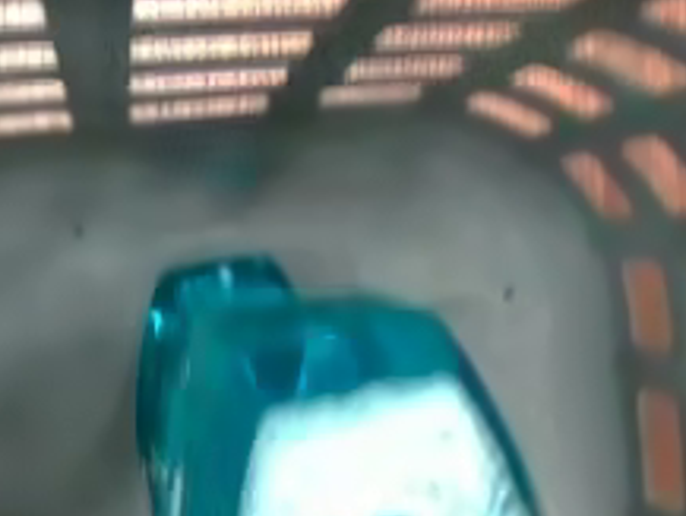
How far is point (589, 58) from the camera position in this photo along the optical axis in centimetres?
16.4

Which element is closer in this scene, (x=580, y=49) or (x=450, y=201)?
(x=580, y=49)

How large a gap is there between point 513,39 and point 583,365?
96mm

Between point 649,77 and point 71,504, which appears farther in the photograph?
point 71,504

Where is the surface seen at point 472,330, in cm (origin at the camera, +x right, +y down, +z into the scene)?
(2.9, 1.6, 23.0)

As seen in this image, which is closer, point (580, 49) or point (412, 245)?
point (580, 49)

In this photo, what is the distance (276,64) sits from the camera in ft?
0.522

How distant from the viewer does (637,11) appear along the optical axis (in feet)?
0.458

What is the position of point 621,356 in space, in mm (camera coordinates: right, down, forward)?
(61, 21, 223)

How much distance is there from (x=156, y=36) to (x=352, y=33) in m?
0.028

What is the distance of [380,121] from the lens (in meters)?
0.216

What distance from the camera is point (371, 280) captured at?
0.225 metres

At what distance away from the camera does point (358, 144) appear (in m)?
0.221

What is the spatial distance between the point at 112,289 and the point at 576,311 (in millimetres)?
101

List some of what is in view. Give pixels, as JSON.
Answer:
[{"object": "blue bottle", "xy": [358, 470]}]

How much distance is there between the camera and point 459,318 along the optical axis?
0.229m

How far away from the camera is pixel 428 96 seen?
0.196 m

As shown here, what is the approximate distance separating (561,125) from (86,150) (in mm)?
94
